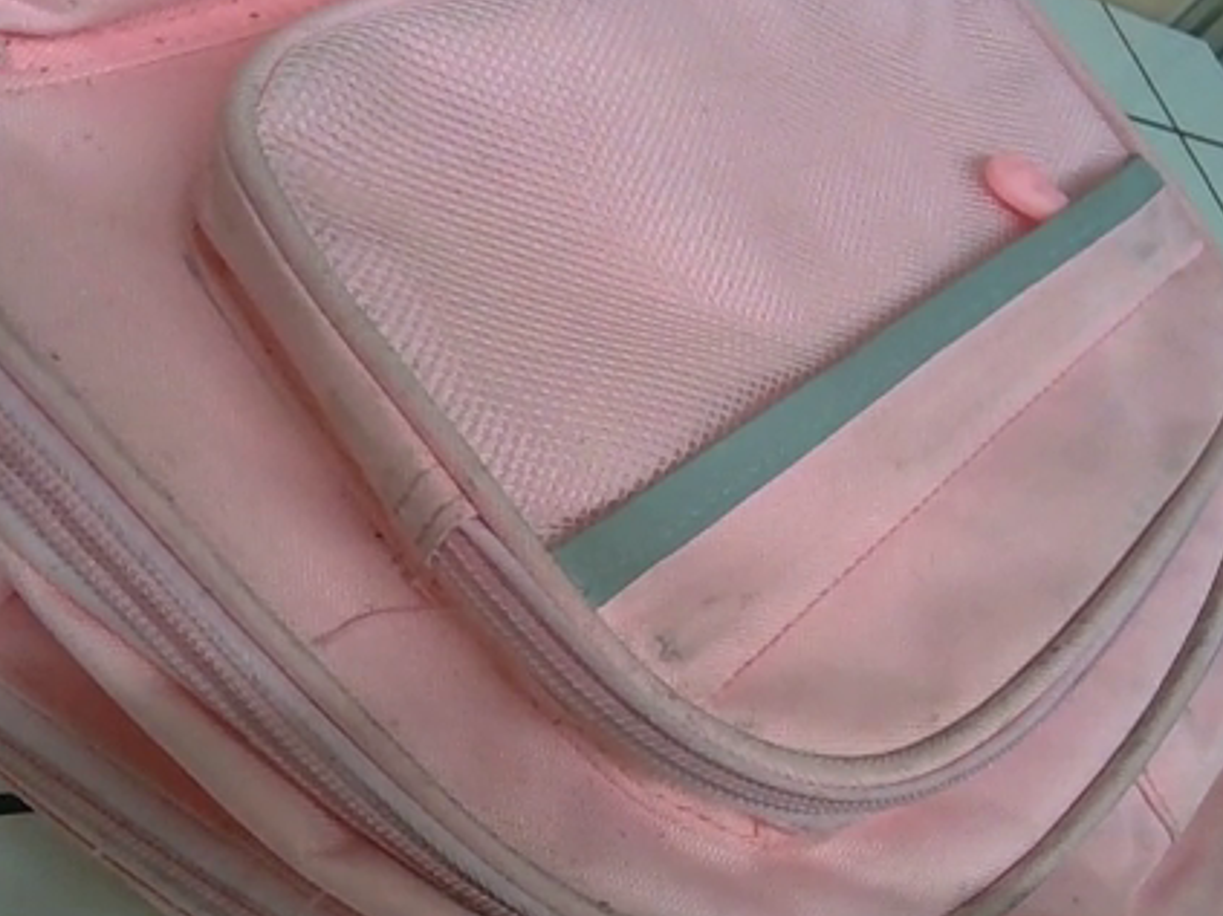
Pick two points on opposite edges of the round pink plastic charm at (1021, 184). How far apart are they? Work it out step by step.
True span ≈ 1.7 cm
Endpoints: (993, 156), (1053, 216)
Span in the image = √((1053 - 993)² + (216 - 156)²) = 85 px
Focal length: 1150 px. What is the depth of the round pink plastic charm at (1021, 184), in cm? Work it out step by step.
Depth = focal length × true span / span in the image = 1150 × 1.7 / 85 = 23.0 cm
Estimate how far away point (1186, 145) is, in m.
0.585
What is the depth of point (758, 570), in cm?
16.0
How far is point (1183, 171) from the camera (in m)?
0.568
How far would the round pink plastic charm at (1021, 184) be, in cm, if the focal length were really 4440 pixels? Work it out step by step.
Depth = focal length × true span / span in the image = 4440 × 1.7 / 85 = 88.8 cm
